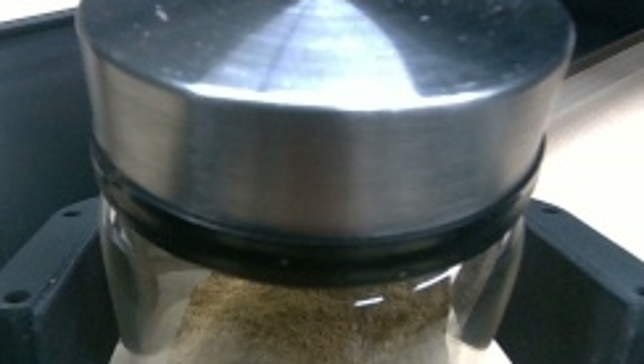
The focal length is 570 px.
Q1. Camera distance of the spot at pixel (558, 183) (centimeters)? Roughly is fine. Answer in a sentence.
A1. It's roughly 21 centimetres from the lens.

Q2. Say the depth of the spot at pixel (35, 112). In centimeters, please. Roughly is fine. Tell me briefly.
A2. Depth: 21 centimetres.

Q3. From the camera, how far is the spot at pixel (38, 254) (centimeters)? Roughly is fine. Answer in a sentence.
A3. It's about 7 centimetres away.

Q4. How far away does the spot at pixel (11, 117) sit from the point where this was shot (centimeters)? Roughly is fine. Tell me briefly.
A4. Approximately 21 centimetres.

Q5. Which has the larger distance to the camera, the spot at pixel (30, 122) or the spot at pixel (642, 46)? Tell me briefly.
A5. Looks like the spot at pixel (642, 46).

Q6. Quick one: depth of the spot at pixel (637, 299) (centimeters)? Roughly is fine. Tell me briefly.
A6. Depth: 7 centimetres.

